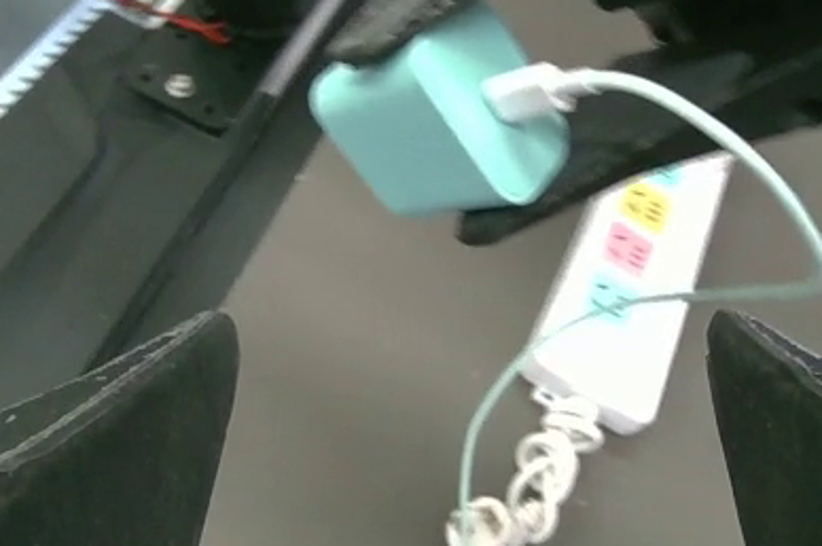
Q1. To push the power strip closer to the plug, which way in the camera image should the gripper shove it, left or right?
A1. left

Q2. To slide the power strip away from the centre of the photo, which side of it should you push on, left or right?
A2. left

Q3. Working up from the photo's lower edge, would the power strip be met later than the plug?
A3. no

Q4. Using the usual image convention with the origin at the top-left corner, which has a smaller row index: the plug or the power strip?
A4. the plug

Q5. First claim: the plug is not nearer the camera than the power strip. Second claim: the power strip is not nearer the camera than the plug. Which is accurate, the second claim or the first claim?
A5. the second claim

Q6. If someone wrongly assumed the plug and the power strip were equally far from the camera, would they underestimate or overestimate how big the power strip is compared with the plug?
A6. underestimate

